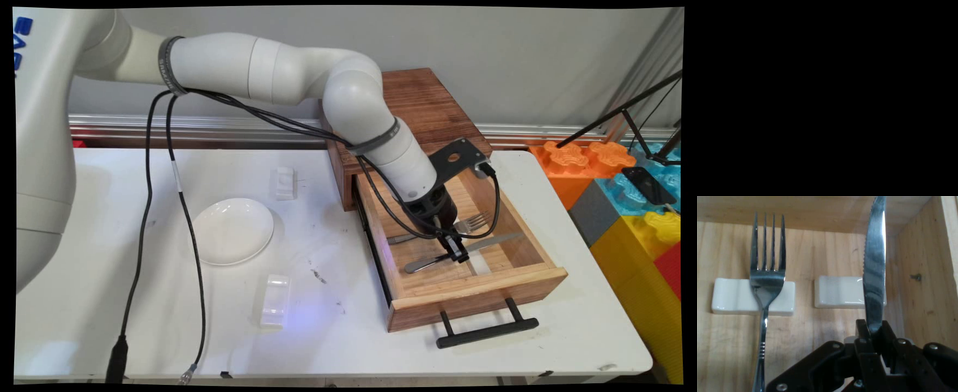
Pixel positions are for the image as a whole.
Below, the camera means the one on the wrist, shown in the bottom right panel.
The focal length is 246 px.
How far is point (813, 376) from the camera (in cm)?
11.3
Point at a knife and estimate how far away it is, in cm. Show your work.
Location: (876, 273)
Edges: (863, 268), (885, 268)
Size in the image = 885 - 863 = 22 px
Real size ≈ 1.4 cm
Distance = focal length * real size / size in the image = 246 * 1.4 / 22 = 15.7 cm
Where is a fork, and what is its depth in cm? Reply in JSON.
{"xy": [766, 290], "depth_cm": 23.7}
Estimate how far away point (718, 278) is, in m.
0.240
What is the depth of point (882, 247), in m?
0.158
